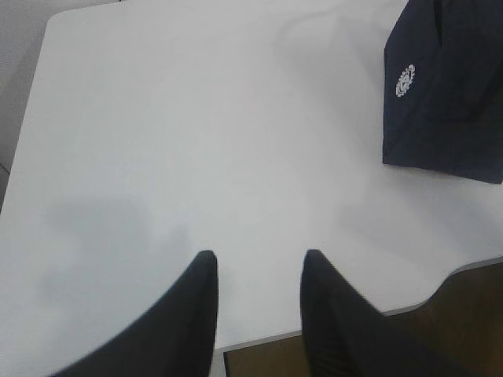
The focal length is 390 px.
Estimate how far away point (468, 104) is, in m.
0.33
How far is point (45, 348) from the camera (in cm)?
33.2
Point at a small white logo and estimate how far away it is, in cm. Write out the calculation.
Position in the image: (405, 80)
Opposite edges: (396, 96), (414, 66)
Apparent size = sqrt((414 - 396)^2 + (96 - 66)^2) = 35 px
Actual size ≈ 3.6 cm
Depth = focal length * actual size / apparent size = 390 * 3.6 / 35 = 40.1 cm
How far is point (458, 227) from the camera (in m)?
0.37
